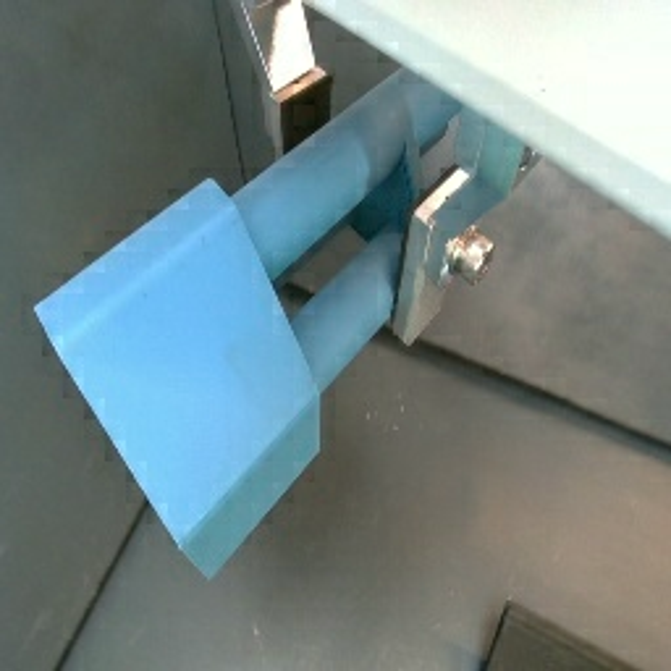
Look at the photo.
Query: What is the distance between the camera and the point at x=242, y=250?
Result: Estimated at 10.5 cm.
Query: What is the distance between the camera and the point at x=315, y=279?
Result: Estimated at 31.8 cm.
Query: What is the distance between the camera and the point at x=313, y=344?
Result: Estimated at 13.1 cm.
